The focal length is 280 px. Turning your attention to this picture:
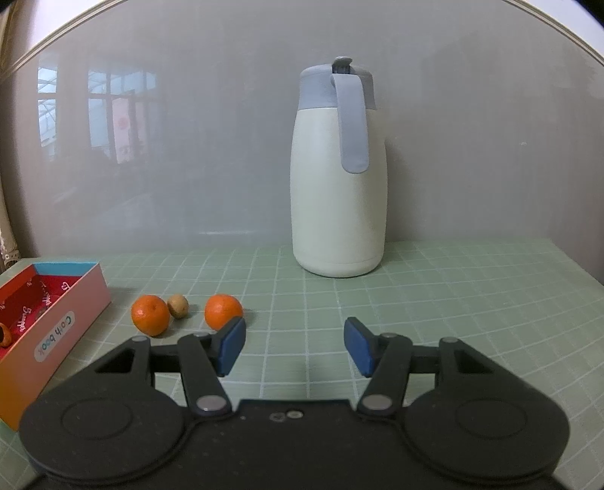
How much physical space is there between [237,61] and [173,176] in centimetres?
22.1

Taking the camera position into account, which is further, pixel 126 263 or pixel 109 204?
pixel 109 204

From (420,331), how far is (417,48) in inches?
16.72

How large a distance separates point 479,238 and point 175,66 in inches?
24.45

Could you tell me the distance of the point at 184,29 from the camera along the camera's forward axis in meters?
0.328

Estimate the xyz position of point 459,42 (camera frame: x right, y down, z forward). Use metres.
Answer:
(0.280, -0.366, 0.315)

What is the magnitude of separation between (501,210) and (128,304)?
0.635 metres

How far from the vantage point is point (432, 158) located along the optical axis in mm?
405

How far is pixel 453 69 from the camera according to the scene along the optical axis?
1.114 ft

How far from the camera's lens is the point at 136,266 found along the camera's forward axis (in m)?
0.404

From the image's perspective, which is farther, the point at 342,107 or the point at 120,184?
the point at 120,184

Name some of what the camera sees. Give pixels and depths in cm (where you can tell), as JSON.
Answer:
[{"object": "small brown fruit", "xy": [177, 305], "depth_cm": 27.8}, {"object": "box", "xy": [49, 332]}, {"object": "grey-blue lid", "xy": [316, 89], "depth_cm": 27.5}]

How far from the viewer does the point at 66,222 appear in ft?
1.560

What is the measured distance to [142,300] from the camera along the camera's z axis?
0.820ft

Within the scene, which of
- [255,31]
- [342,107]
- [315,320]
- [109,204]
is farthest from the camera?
[109,204]

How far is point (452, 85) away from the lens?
1.153 feet

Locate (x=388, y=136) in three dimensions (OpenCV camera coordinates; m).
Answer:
(0.145, -0.188, 0.397)

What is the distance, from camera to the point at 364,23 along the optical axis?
12.67 inches
